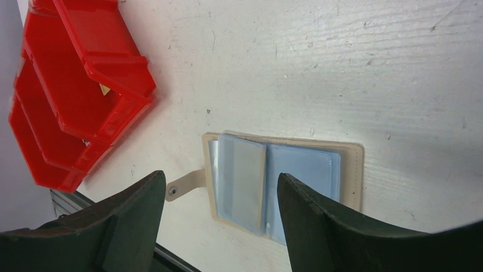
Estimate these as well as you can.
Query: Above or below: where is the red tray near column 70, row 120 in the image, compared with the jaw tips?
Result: In the image, the red tray near column 70, row 120 is above the jaw tips.
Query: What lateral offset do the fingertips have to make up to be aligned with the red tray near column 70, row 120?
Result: About 19.7 centimetres to the left, I think.
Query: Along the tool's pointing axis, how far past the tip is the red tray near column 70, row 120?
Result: That'd be 15.7 centimetres.
